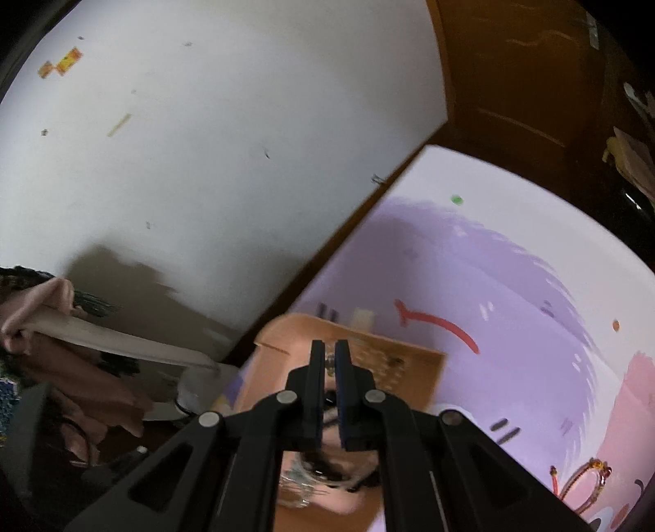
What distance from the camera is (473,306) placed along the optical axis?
0.612ft

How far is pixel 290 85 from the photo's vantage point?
1.737ft

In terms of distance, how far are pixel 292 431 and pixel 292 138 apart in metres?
0.752

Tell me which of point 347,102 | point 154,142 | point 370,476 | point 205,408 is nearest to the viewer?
point 370,476

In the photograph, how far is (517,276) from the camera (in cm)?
18.0

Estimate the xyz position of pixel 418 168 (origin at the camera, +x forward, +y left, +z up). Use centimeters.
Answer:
(27.2, -11.2, 13.9)

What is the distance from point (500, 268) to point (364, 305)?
13.4 centimetres

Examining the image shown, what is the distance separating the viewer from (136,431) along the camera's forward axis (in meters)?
0.354

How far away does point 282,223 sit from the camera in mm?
817

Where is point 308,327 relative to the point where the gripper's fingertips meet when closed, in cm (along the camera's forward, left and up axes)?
(6.8, 1.7, 0.0)

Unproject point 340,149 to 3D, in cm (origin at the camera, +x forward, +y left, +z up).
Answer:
(79.7, -4.6, 46.6)

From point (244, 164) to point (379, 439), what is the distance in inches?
27.31

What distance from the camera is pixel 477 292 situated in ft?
0.623

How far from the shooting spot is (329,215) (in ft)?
3.123

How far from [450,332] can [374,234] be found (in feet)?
0.407

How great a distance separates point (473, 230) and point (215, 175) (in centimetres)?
60.3

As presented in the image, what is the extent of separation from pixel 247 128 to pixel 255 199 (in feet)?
0.716

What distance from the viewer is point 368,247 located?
0.810ft

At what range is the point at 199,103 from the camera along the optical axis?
41.7 centimetres

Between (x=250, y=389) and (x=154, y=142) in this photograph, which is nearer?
(x=250, y=389)

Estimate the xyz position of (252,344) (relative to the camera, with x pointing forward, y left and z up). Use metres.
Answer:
(1.011, 0.321, -0.267)

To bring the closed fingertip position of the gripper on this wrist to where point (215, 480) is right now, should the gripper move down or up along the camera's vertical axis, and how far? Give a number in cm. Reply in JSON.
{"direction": "down", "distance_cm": 2.0}

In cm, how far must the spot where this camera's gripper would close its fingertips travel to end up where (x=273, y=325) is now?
7.0

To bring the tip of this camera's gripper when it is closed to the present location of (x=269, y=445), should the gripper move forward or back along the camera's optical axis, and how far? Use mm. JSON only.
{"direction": "back", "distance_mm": 73}

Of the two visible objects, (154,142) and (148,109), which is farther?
(154,142)

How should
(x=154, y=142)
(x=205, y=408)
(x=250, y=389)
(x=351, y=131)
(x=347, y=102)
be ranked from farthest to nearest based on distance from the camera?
(x=351, y=131) > (x=347, y=102) > (x=205, y=408) > (x=154, y=142) > (x=250, y=389)

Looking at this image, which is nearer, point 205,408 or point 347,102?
point 205,408
